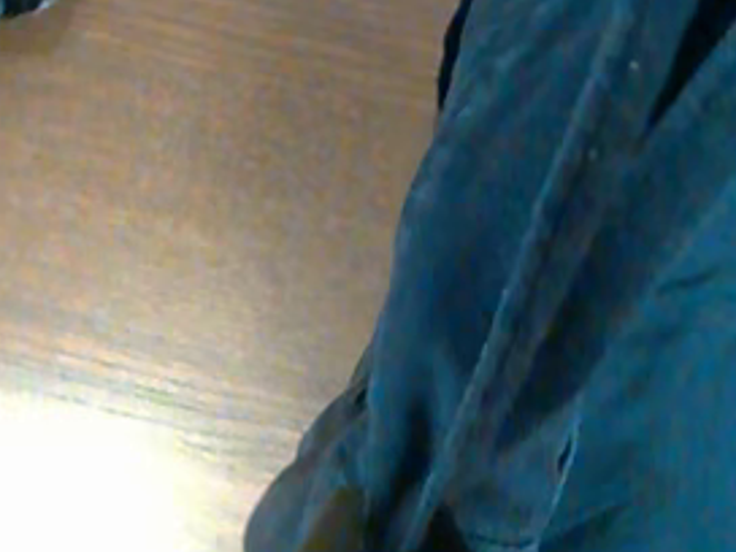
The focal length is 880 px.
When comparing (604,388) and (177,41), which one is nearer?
(604,388)

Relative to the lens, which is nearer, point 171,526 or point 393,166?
point 393,166

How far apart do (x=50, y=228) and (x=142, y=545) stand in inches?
6.17

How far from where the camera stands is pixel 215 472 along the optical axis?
406 mm

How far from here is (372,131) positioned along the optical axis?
1.256ft

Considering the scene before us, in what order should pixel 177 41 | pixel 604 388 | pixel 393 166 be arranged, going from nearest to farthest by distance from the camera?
pixel 604 388 → pixel 393 166 → pixel 177 41

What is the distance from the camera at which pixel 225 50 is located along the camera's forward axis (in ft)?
1.322

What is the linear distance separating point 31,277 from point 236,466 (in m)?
0.140

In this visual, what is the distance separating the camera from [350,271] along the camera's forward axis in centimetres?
38.6

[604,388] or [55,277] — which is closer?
[604,388]

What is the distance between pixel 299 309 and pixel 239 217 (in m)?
0.051

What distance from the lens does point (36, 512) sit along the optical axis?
43.4cm

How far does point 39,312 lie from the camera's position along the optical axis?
434mm

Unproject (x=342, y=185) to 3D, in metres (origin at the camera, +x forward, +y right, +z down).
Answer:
(0.387, -0.011, -0.041)

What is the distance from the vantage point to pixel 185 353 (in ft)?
1.345

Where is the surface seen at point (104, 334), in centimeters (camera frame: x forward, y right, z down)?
(42.3, -12.5, 2.7)

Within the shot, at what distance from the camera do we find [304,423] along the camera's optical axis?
15.49 inches

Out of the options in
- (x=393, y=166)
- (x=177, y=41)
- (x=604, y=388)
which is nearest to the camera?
(x=604, y=388)

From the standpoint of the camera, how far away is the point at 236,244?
40.2 centimetres

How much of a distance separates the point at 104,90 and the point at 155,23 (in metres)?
0.042

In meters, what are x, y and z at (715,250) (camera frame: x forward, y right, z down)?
(0.334, 0.134, -0.010)

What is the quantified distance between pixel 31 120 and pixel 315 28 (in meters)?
0.154

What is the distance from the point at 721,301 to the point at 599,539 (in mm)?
104
